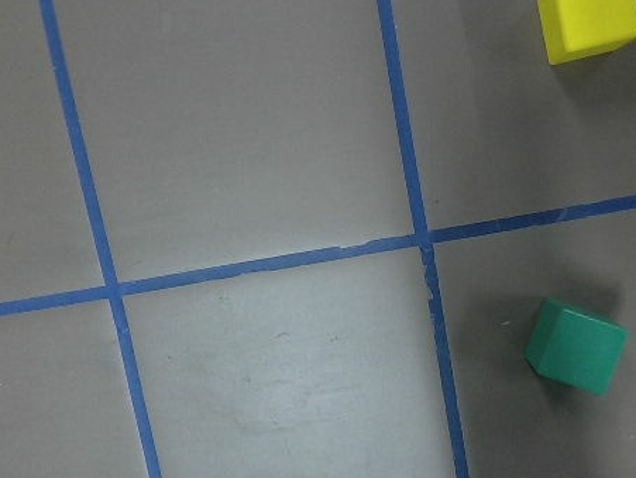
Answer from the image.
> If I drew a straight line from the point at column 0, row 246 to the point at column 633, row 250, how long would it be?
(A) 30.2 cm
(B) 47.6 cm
(B) 47.6 cm
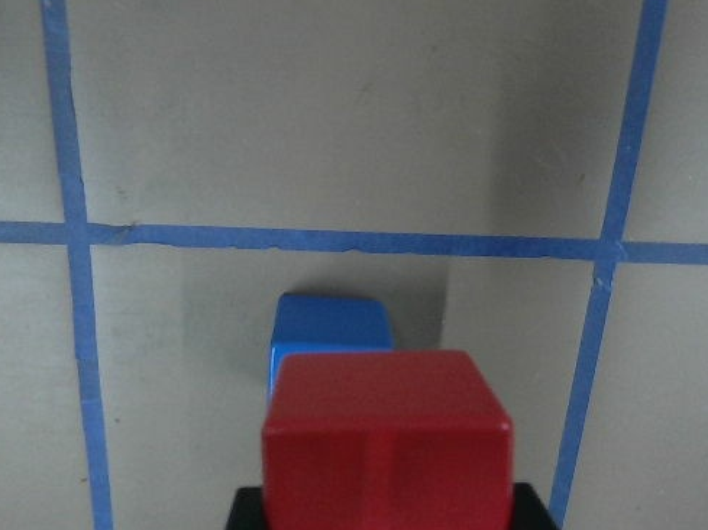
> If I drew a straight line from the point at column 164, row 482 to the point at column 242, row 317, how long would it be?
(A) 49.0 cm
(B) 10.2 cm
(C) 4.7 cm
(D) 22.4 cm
(B) 10.2 cm
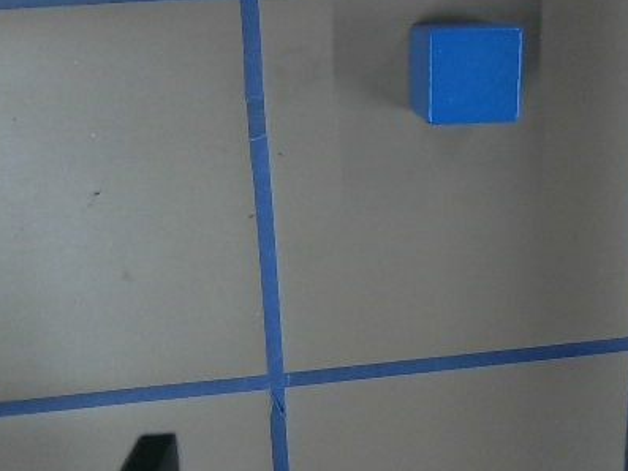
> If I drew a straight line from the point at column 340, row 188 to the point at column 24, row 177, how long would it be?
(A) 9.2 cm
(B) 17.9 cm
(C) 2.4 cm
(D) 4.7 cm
(B) 17.9 cm
